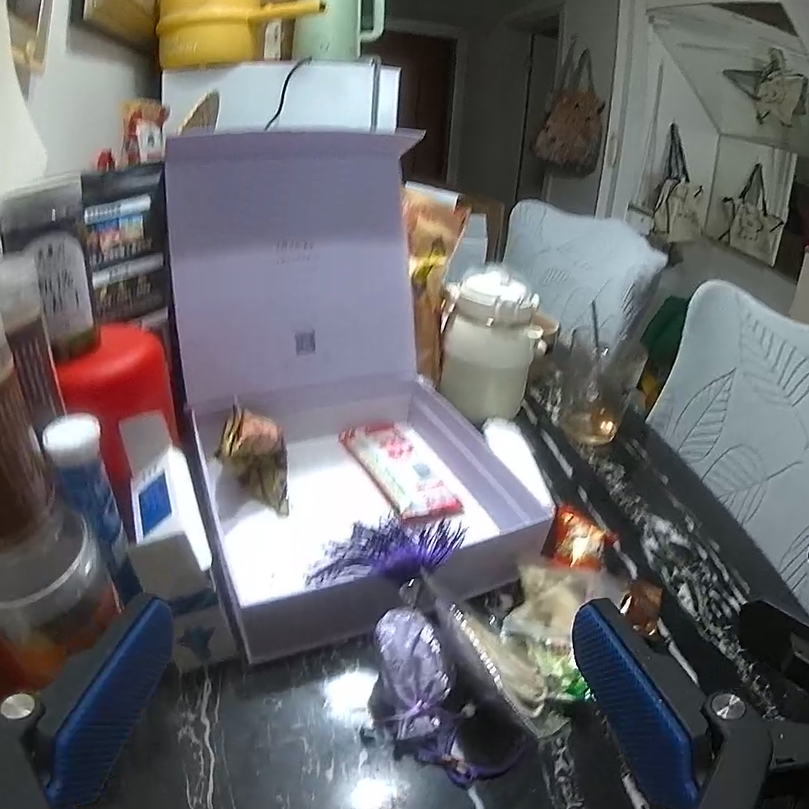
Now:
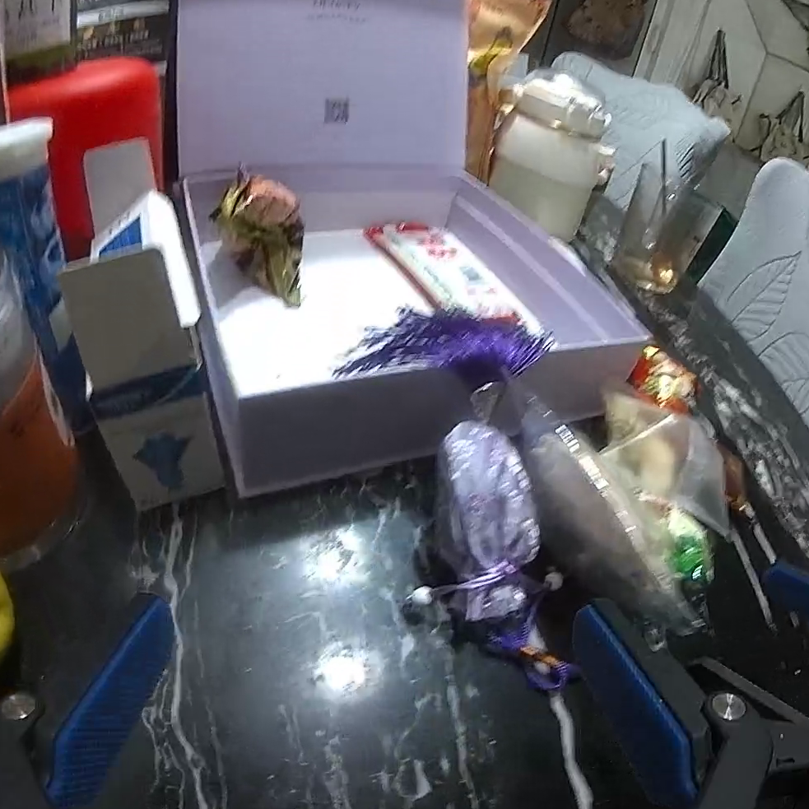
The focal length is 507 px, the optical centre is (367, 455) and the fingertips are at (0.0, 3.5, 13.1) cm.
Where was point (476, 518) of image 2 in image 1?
[398, 674]
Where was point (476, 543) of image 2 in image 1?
[400, 690]
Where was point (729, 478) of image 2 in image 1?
[640, 609]
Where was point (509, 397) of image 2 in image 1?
[427, 588]
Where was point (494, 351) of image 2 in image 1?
[414, 557]
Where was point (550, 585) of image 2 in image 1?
[465, 714]
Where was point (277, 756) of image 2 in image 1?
out of view
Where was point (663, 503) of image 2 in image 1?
[565, 643]
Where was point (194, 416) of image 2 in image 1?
[215, 616]
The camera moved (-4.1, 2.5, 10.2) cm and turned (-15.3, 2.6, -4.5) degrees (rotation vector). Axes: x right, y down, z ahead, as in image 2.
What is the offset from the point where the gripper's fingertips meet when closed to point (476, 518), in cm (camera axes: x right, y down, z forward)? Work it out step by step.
Match in image 1: (398, 674)
Lens distortion: small
With the camera's turn undone = (398, 674) rotated by (15.3, -2.6, 4.5) degrees = (363, 527)
Shift in x = 363 − 476 = -113 px
Pixels from centre = 363 − 367 = -4 px
Depth = (focal length × move right − pixels from centre × move ahead) ÷ shift = (507 × (-4.1) − (-4) × 10.2) ÷ (-113) = (-2078.7 − (-40.8)) ÷ (-113) = -2037.9 ÷ (-113) = 18.0 cm
Right of the camera = (x − centre x) × depth ÷ focal length = (476 − 367) × 18.0 ÷ 507 = 3.9 cm
Down from the camera = (y − centre y) × depth ÷ focal length = (518 − 455) × 18.0 ÷ 507 = 2.2 cm
Offset = (right, down, depth) − fingertips = (3.9, 2.2, 18.0) − (0.0, 3.5, 13.1) = (3.9, -1.3, 4.9) cm
Would the fingertips close on that exact spot? no
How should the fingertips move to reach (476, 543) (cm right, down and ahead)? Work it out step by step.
Match in image 1: (400, 690)
Lens distortion: large, but it has little effect on this depth
With the camera's turn undone = (400, 690) rotated by (15.3, -2.6, 4.5) degrees = (363, 541)
Shift in x = 363 − 476 = -113 px
Pixels from centre = 363 − 367 = -4 px
Depth = (focal length × move right − pixels from centre × move ahead) ÷ shift = (507 × (-4.1) − (-4) × 10.2) ÷ (-113) = (-2078.7 − (-40.8)) ÷ (-113) = -2037.9 ÷ (-113) = 18.0 cm
Right of the camera = (x − centre x) × depth ÷ focal length = (476 − 367) × 18.0 ÷ 507 = 3.9 cm
Down from the camera = (y − centre y) × depth ÷ focal length = (543 − 455) × 18.0 ÷ 507 = 3.1 cm
Offset = (right, down, depth) − fingertips = (3.9, 3.1, 18.0) − (0.0, 3.5, 13.1) = (3.9, -0.4, 4.9) cm
Would the fingertips close on that exact spot? no
